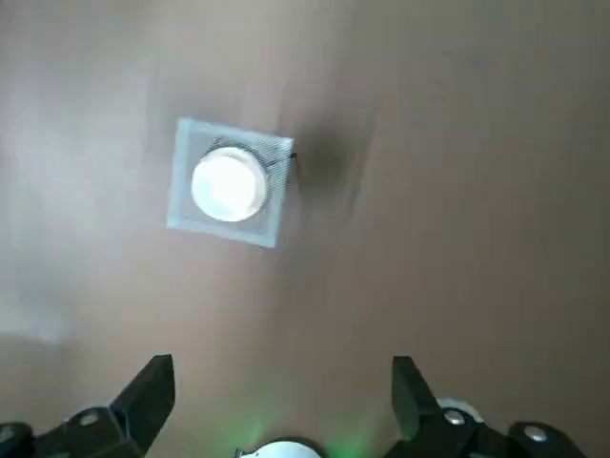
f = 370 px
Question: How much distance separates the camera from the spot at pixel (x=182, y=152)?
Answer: Estimated at 41cm.

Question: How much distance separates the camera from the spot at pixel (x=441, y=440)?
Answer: Estimated at 9cm.

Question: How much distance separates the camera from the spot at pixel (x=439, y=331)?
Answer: Estimated at 60cm.

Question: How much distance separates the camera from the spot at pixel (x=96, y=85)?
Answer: Estimated at 52cm.

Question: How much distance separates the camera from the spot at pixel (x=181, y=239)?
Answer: Estimated at 57cm.

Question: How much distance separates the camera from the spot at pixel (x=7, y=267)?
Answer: Estimated at 60cm.

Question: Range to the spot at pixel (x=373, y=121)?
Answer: Close to 51cm.

